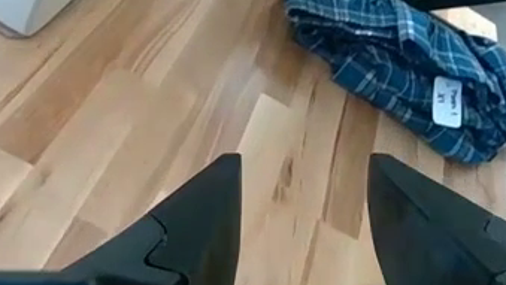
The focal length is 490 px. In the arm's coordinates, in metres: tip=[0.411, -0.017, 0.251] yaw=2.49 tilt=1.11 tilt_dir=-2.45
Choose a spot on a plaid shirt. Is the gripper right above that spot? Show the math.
Plaid shirt: pixel (387, 45)
Going straight down, the gripper lands: below the image
Offset right in the image ~ 0.208 m
Offset up in the image ~ 0.311 m
Image right, in the arm's axes = (cos(yaw), sin(yaw)) = (cos(2.49), sin(2.49)) = (-0.795, 0.606)
Image up, in the arm's axes = (-sin(yaw), cos(yaw)) = (-0.606, -0.795)
Move = offset right * image right + offset up * image up = 0.208 * (-0.795, 0.606) + 0.311 * (-0.606, -0.795) = (-0.354, -0.121) m
Target = tip + move = (0.411, -0.017) + (-0.354, -0.121) = (0.057, -0.138) m
Length of the move = sqrt((-0.354)**2 + (-0.121)**2) = 0.374 m
Lined up (within 0.02 m)? 0.374 >= 0.02, so no
